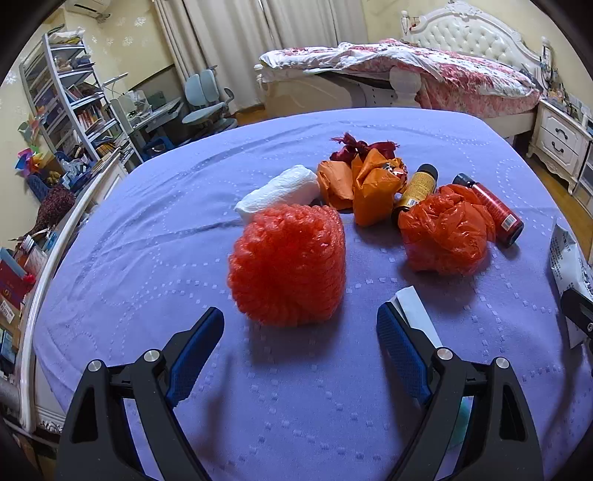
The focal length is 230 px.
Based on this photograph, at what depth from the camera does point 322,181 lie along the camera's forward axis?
0.174 metres

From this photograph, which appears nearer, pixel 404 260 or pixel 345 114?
pixel 404 260

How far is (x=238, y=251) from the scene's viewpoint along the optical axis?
94 mm

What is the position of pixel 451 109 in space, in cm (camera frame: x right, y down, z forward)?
(54.9, -49.7, 55.6)

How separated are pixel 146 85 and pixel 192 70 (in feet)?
1.966

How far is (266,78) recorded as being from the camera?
4.864 feet

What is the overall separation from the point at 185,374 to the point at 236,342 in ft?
0.189

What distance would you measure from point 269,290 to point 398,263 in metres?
0.085

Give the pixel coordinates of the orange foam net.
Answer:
[290,265]

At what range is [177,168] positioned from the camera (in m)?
0.321

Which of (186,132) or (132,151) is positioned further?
(186,132)

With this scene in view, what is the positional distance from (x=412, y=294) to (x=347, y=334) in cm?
4.1

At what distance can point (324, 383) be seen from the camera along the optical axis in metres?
0.102

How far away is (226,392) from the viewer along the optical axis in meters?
0.107

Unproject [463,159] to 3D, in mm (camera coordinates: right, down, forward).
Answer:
(179, -97, 185)

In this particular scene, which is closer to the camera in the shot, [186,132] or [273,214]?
[273,214]

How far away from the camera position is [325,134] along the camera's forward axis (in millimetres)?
272

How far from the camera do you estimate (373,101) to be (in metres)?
0.674
